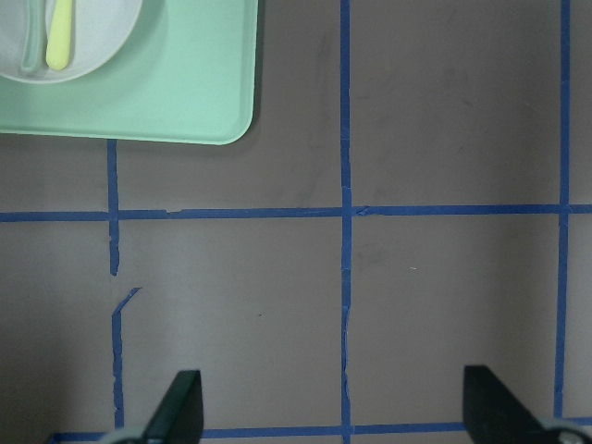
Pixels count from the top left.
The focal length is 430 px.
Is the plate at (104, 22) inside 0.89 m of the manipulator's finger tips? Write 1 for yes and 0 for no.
1
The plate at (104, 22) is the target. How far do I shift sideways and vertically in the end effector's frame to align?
left: 0.214 m; up: 0.234 m
